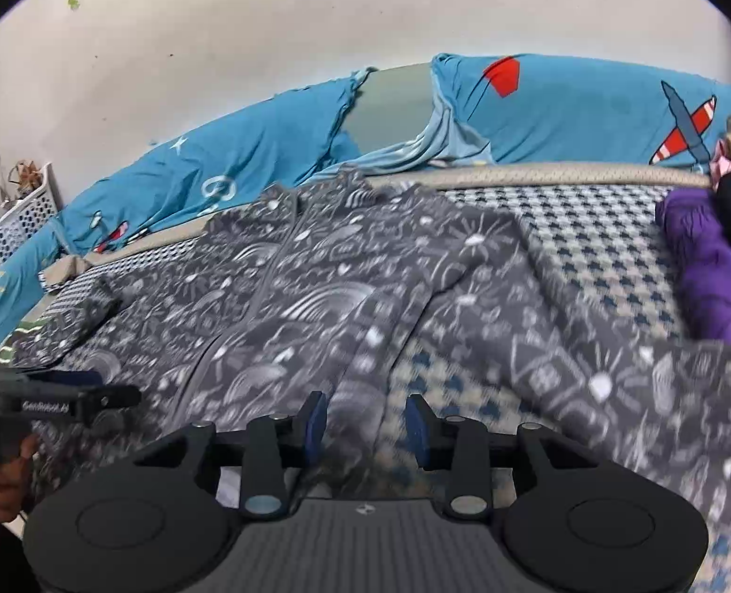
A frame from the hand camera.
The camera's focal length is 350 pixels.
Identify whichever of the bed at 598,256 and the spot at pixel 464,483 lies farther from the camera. The bed at 598,256.
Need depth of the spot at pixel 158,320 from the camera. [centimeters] 36cm.
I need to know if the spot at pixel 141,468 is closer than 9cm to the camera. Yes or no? Yes.
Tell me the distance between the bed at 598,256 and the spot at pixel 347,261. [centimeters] 23cm.
